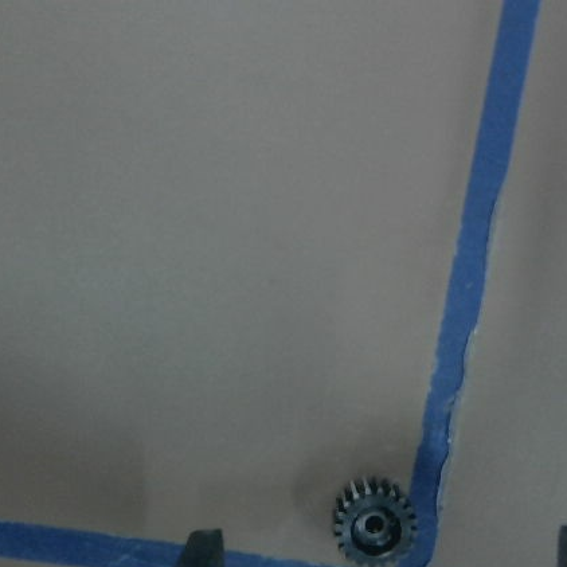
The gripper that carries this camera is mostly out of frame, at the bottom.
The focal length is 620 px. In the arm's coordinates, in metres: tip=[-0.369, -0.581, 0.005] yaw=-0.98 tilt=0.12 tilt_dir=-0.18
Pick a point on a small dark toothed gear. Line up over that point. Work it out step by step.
Small dark toothed gear: at (372, 516)
Going straight down, the gripper lands at: (383, 537)
Gap right in the image ≈ -0.002 m
Gap up in the image ≈ 0.006 m
Image right, in the arm's axes = (cos(yaw), sin(yaw)) = (cos(-0.98), sin(-0.98)) = (0.557, -0.830)
Image up, in the arm's axes = (-sin(yaw), cos(yaw)) = (0.830, 0.557)
Move = gap right × image right + gap up × image up = -0.002 × (0.557, -0.830) + 0.006 × (0.830, 0.557) = (0.004, 0.005) m
Goal = tip + move = (-0.369, -0.581) + (0.004, 0.005) = (-0.365, -0.576) m
Distance to move = √(0.004² + 0.005²) = 0.006 m
Lined up before the move (within 0.02 m)? 0.006 < 0.02, so yes
